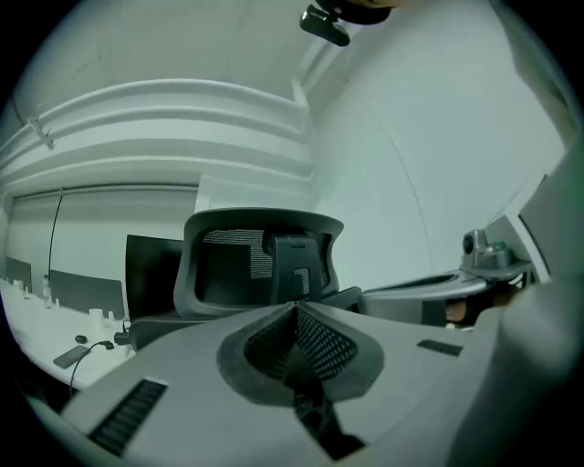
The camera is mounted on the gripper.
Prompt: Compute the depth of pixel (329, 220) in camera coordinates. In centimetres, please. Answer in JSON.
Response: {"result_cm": 22.1}

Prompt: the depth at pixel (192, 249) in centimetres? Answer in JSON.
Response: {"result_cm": 17.2}

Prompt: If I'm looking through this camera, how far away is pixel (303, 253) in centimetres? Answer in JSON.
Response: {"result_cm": 15.8}

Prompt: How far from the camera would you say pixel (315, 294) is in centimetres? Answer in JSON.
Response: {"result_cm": 15.5}

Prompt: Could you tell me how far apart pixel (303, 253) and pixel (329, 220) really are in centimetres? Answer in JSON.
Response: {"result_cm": 9.1}

